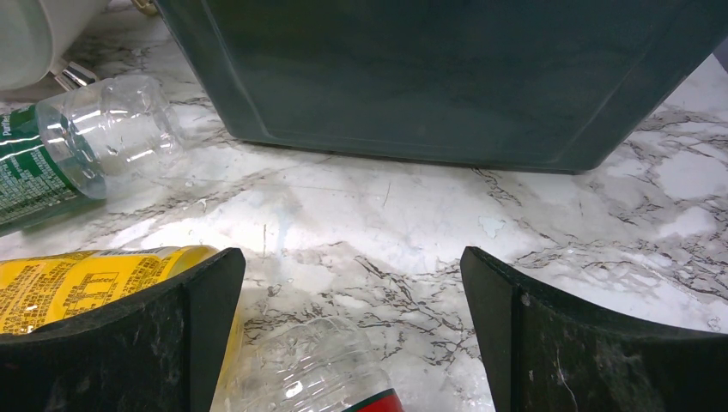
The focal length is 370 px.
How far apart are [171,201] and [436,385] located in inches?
7.85

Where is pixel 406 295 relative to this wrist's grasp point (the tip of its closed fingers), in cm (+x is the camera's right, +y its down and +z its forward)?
(2.9, 3.1, 6.1)

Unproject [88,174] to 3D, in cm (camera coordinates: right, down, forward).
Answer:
(-16.6, -2.0, 22.0)

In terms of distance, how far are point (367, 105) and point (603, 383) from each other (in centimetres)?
17.6

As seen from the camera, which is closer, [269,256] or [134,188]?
[269,256]

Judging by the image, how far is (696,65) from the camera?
170 millimetres

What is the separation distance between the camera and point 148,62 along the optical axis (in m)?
0.33

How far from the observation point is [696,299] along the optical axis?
206mm

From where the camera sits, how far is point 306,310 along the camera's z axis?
0.21m

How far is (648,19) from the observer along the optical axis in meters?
0.15

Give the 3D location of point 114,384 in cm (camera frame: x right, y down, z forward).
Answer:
(-5.0, 3.5, 7.3)

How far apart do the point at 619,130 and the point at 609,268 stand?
80mm

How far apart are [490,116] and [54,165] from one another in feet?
0.80

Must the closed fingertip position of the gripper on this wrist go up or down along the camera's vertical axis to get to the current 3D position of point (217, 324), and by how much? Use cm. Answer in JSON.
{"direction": "down", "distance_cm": 2.0}

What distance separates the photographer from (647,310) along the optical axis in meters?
0.20

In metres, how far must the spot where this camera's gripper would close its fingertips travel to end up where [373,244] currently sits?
0.08

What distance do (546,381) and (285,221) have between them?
183 mm

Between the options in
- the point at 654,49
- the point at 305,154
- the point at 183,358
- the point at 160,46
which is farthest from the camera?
the point at 160,46

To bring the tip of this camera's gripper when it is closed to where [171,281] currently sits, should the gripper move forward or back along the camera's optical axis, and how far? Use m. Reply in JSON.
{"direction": "back", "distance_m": 0.043}

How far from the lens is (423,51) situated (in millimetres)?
173

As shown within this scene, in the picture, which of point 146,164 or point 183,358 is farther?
point 146,164

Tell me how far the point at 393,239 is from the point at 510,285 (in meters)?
0.13

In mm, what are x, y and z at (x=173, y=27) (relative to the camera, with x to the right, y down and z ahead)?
(-99, -92, 188)

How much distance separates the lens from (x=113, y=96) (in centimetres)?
21.7

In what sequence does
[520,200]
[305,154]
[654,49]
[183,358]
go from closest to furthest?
1. [183,358]
2. [654,49]
3. [520,200]
4. [305,154]

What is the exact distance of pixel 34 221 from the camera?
0.719ft

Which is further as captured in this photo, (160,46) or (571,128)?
(160,46)
